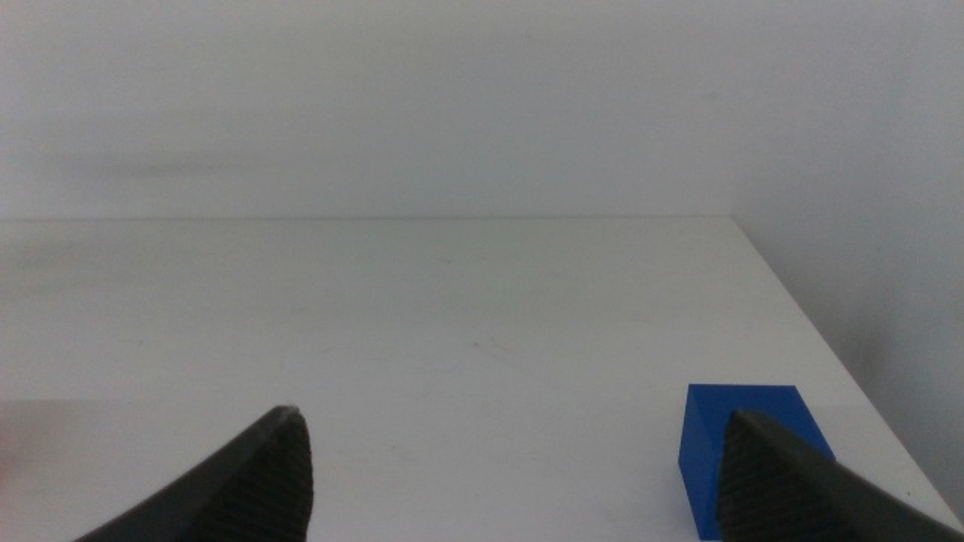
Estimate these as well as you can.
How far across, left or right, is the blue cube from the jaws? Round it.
10 centimetres right.

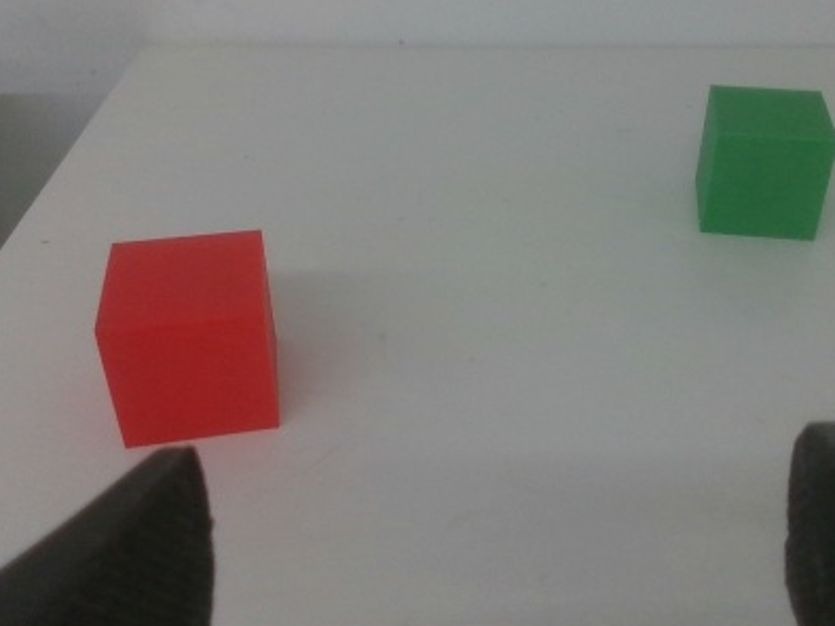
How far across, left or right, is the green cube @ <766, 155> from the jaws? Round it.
12 centimetres right.

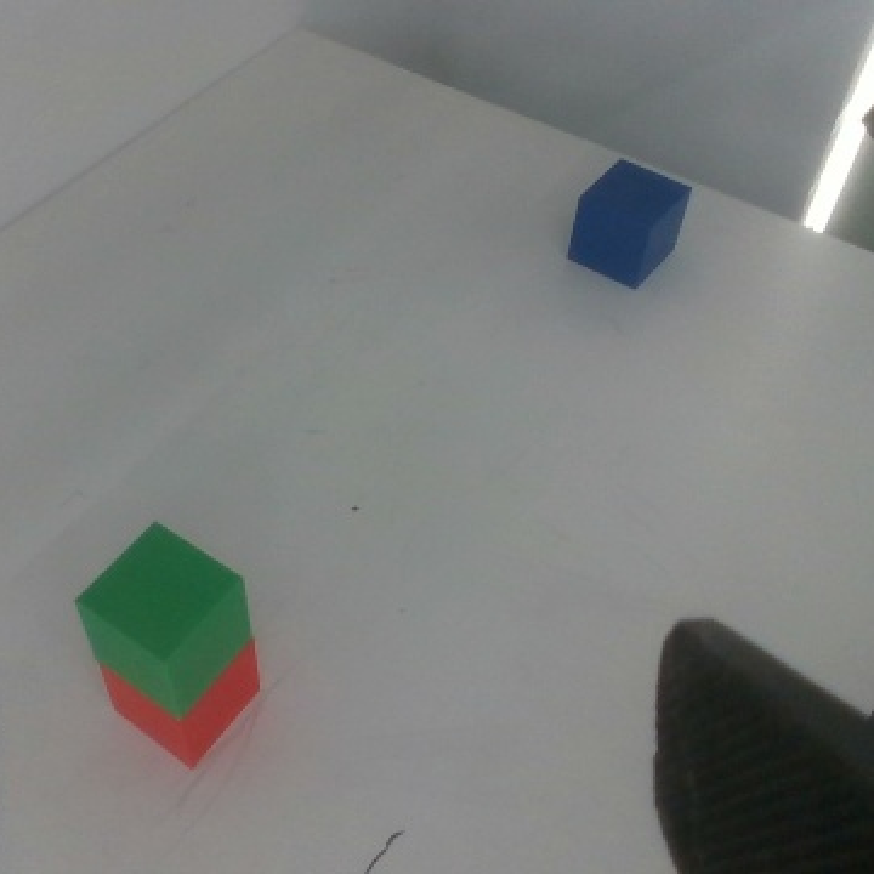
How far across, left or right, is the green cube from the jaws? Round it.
6 centimetres left.

